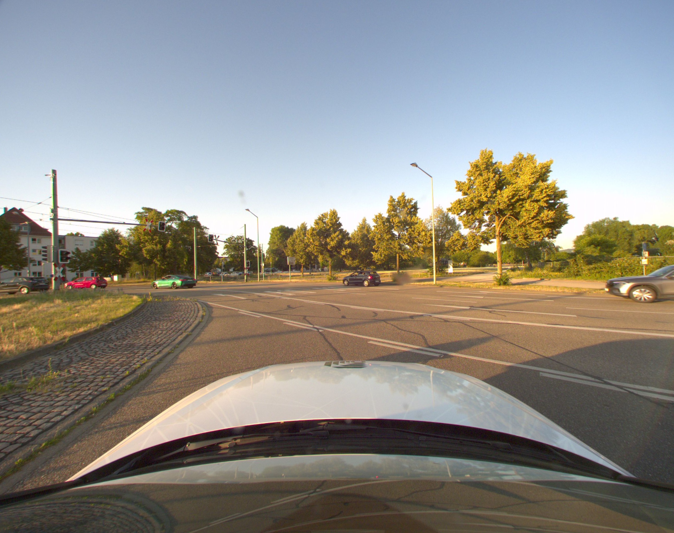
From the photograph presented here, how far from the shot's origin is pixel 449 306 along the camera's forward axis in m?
10.0

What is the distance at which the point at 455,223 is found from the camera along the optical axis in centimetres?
3088

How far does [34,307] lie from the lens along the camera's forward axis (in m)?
9.98

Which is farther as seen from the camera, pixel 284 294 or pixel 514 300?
pixel 284 294

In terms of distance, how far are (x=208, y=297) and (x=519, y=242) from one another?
21.0m

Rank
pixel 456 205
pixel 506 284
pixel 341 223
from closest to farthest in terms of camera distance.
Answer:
pixel 506 284 < pixel 456 205 < pixel 341 223

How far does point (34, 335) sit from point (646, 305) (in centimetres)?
1905

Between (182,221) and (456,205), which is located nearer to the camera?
(456,205)

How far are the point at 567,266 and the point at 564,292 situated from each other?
16.1 m

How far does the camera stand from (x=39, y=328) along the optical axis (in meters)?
5.92

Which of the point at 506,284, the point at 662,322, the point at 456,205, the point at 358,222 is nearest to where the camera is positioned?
the point at 662,322

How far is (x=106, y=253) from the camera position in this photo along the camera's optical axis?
146 feet

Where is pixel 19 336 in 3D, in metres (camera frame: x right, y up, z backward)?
(-6.86, -1.51, -5.36)

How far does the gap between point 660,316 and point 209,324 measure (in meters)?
13.4

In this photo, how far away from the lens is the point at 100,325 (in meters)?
6.36

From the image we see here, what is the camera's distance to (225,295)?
53.1 ft

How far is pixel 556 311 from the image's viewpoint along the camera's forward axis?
28.2 ft

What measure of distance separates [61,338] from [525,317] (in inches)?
453

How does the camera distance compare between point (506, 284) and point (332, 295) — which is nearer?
point (332, 295)

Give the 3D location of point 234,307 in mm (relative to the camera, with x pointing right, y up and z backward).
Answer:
(-4490, -1751, -10554)

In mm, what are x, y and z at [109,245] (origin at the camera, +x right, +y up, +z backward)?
(-42459, 3581, -46084)

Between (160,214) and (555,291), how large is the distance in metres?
54.3

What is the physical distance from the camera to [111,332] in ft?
19.6
